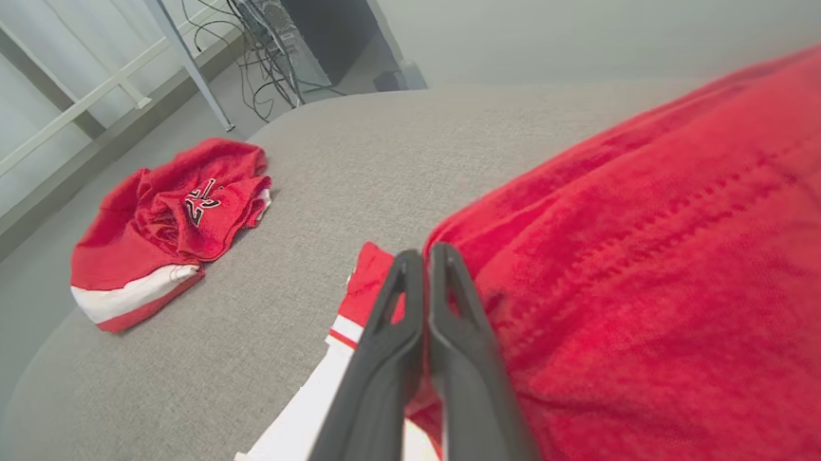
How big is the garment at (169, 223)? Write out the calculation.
Real span ≈ 21.2 cm
Endpoints: (74, 296), (263, 153)
Apparent span = √((263 − 74)² + (296 − 153)²) = 237 px
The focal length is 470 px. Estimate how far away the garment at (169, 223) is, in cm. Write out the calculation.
Depth = focal length × real span / apparent span = 470 × 21.2 / 237 = 42.0 cm
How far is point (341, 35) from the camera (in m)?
1.731
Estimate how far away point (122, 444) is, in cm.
30.7
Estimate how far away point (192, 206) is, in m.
0.427
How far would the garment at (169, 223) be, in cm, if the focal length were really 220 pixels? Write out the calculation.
Depth = focal length × real span / apparent span = 220 × 21.2 / 237 = 19.7 cm
